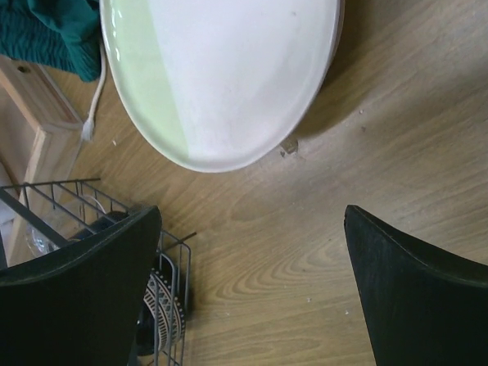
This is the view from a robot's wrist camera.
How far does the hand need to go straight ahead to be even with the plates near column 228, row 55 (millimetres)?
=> 114mm
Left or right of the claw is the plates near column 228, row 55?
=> left
